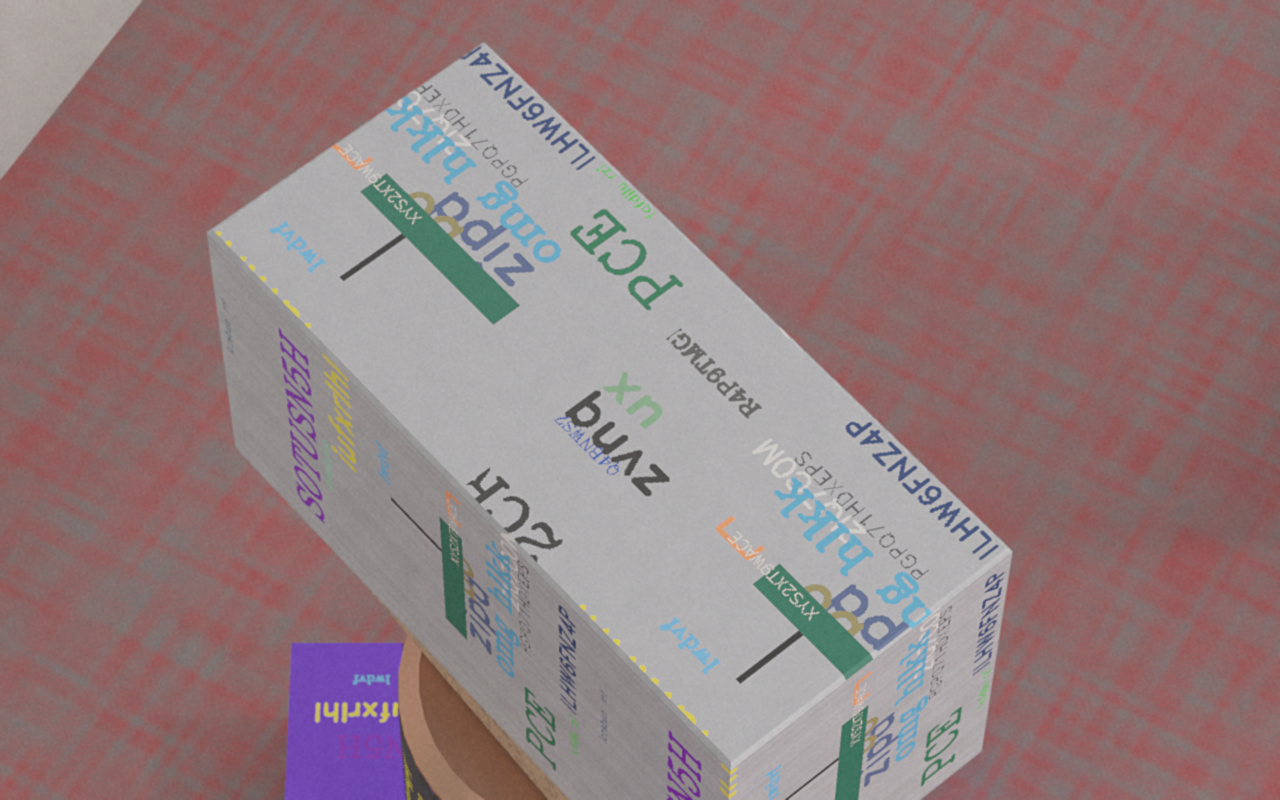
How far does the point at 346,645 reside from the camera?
1060 mm

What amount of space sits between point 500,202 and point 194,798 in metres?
0.328

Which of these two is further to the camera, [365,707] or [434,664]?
[365,707]

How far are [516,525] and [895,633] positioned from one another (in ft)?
0.213

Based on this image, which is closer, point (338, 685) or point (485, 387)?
point (485, 387)

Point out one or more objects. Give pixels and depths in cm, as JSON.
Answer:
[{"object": "box", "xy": [598, 467], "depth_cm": 75.6}]

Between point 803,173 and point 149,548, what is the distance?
0.196m

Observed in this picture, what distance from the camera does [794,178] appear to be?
1168 millimetres

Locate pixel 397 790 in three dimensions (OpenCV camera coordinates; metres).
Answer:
(-0.055, 0.089, 1.040)

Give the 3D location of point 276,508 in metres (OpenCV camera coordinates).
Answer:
(-0.089, 0.027, 1.116)

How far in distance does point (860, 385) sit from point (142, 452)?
0.178m

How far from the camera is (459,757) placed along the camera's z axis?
0.836m

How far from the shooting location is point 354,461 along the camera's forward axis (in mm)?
790

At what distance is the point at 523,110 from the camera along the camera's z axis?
2.605 feet

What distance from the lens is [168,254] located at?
45.46 inches

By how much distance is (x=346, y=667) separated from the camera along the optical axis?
3.466ft

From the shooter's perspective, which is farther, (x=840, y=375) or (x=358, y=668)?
(x=840, y=375)

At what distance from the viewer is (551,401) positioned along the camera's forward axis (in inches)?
30.04
